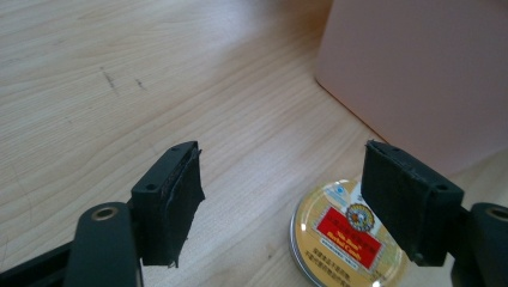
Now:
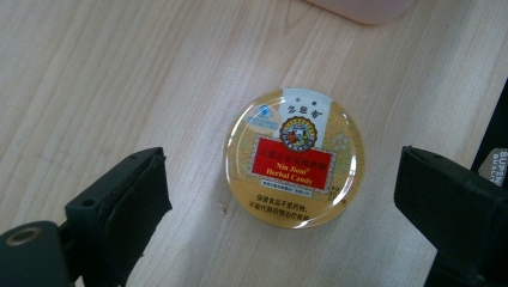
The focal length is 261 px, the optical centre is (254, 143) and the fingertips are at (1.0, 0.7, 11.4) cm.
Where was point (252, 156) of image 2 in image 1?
[320, 216]
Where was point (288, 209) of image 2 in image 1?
[335, 272]
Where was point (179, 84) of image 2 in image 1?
[275, 148]
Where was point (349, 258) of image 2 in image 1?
out of view
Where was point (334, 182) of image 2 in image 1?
[379, 267]
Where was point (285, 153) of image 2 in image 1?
[346, 226]
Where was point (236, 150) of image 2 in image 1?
[310, 206]
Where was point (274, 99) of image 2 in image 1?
[350, 186]
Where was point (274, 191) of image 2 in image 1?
[329, 252]
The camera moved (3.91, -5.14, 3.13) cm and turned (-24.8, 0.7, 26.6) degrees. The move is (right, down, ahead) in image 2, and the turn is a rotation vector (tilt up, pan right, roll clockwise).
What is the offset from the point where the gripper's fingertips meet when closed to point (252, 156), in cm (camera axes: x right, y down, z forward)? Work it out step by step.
Match in image 1: (320, 216)
Lens distortion: small
Corrected for the turn = (320, 216) rotated by (24.8, -0.7, -26.6) degrees = (316, 68)
Parallax in y = 68 - 156 = -88 px
Pixels from centre = 68 - 143 = -75 px
Depth = (focal length * move down - pixels from centre * move ahead) / parallax = (261 * (-5.14) - (-75) * 3.13) / (-88) = (-1341.54 - (-234.75)) / (-88) = -1106.79 / (-88) = 12.6 cm
Right of the camera = (x - centre x) * depth / focal length = (252 - 254) * 12.6 / 261 = -0.1 cm
Down from the camera = (y - centre y) * depth / focal length = (156 - 143) * 12.6 / 261 = 0.6 cm
Offset = (right, down, depth) - fingertips = (-0.1, 0.6, 12.6) - (1.0, 0.7, 11.4) = (-1.1, -0.1, 1.2) cm
Between the fingers? maybe
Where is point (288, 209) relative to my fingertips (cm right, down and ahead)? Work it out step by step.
Match in image 1: (335, 272)
Lens distortion: small
Corrected for the turn = (335, 272) rotated by (24.8, -0.7, -26.6) degrees = (346, 110)
Parallax in y = 110 - 209 = -99 px
Pixels from centre = 110 - 143 = -33 px
Depth = (focal length * move down - pixels from centre * move ahead) / parallax = (261 * (-5.14) - (-33) * 3.13) / (-99) = (-1341.54 - (-103.29)) / (-99) = -1238.25 / (-99) = 12.5 cm
Right of the camera = (x - centre x) * depth / focal length = (288 - 254) * 12.5 / 261 = 1.6 cm
Down from the camera = (y - centre y) * depth / focal length = (209 - 143) * 12.5 / 261 = 3.2 cm
Offset = (right, down, depth) - fingertips = (1.6, 3.2, 12.5) - (1.0, 0.7, 11.4) = (0.6, 2.5, 1.1) cm
Between the fingers? no
